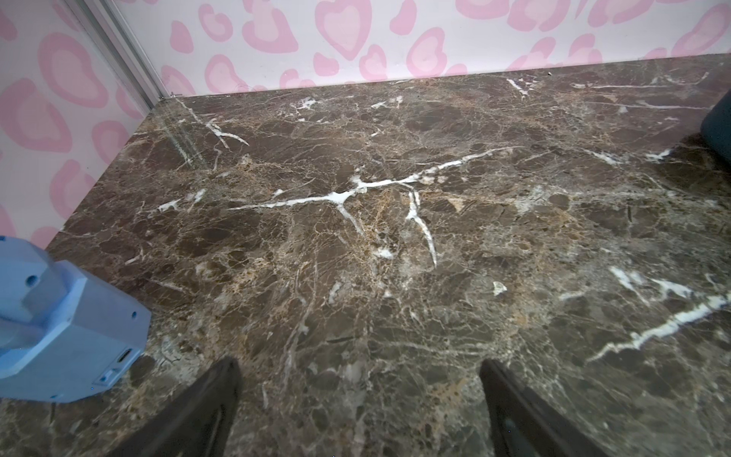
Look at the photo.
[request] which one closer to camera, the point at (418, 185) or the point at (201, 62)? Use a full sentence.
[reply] Out of the point at (418, 185) and the point at (201, 62), closest to the camera is the point at (418, 185).
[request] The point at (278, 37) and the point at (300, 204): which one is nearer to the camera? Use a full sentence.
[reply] Comparing the point at (278, 37) and the point at (300, 204), the smaller distance from the camera belongs to the point at (300, 204).
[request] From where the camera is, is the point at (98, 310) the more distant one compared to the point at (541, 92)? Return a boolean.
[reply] false
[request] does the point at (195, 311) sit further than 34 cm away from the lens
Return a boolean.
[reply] false
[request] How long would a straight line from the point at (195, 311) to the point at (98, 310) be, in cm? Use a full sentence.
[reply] Measured in 3D, the distance from the point at (195, 311) to the point at (98, 310) is 5 cm.
